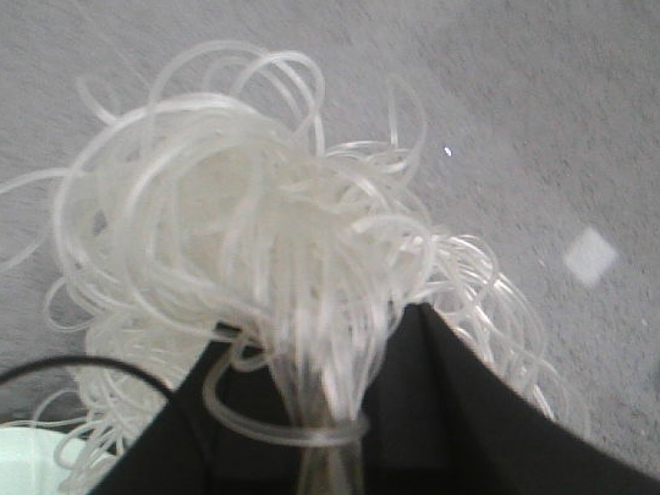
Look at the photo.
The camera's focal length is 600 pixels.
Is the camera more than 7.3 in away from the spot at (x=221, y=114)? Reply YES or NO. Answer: NO
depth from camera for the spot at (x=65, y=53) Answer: About 42.6 cm from the camera.
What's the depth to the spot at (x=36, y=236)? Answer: Looks like 37.2 cm.
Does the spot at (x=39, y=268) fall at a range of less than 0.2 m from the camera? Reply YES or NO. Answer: NO
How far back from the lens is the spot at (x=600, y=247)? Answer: 48.5 cm or so.
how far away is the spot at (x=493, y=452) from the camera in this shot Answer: The camera is 7.0 cm from the spot at (x=493, y=452).
